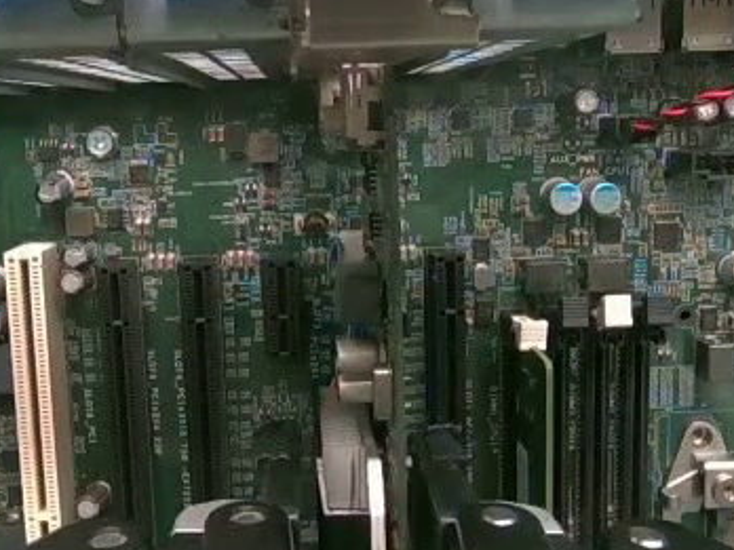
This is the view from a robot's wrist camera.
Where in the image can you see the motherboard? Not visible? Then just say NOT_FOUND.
column 184, row 224

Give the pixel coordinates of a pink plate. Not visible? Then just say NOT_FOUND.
NOT_FOUND

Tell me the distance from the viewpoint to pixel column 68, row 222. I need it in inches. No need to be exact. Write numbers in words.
Eight inches

